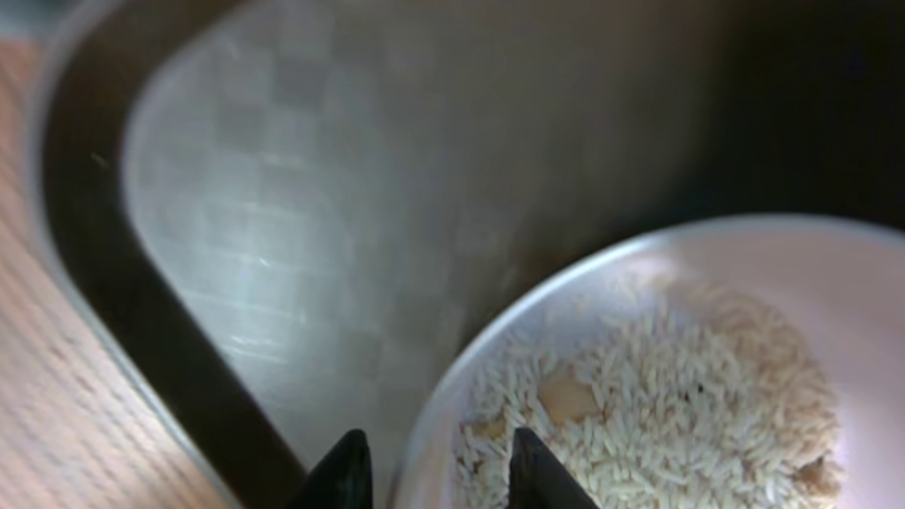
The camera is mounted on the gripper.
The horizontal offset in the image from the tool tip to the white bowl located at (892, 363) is 0.100m to the right.
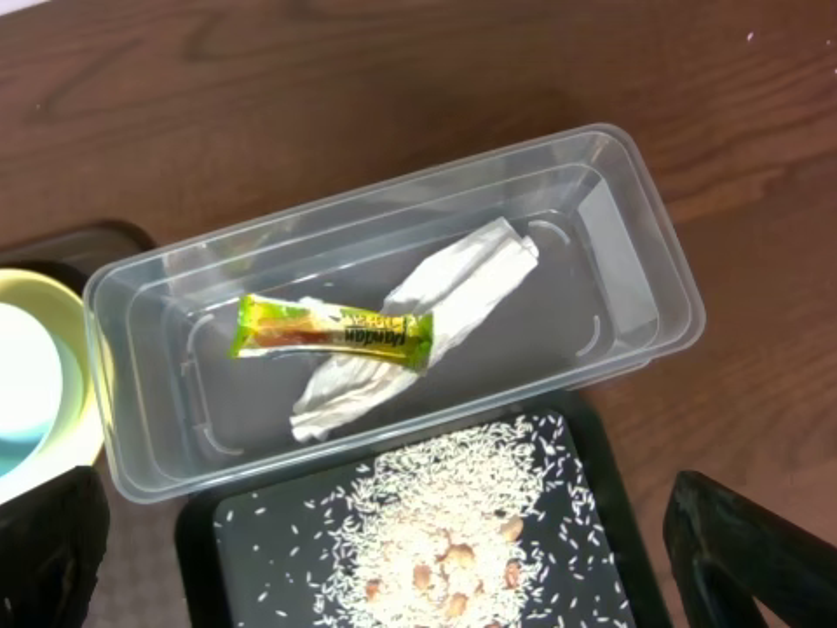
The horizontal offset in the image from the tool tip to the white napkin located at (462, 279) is 0.054m to the right.
